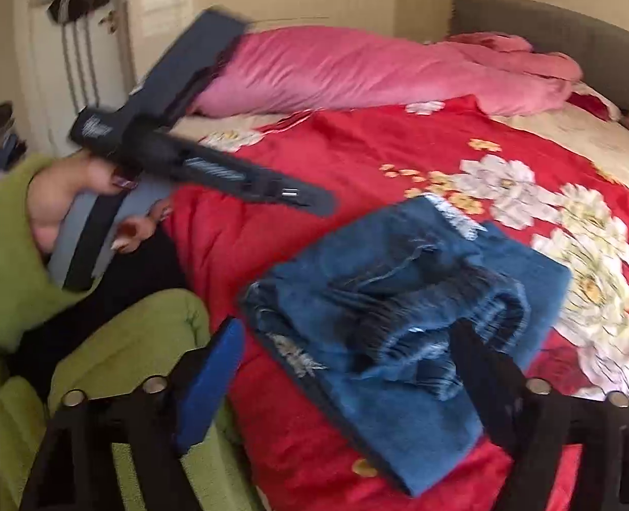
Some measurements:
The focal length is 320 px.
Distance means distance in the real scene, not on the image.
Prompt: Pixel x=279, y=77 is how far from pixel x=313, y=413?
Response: Roughly 611 millimetres

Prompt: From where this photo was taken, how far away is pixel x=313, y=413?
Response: Roughly 193 millimetres

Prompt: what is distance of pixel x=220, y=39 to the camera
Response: Roughly 144 millimetres

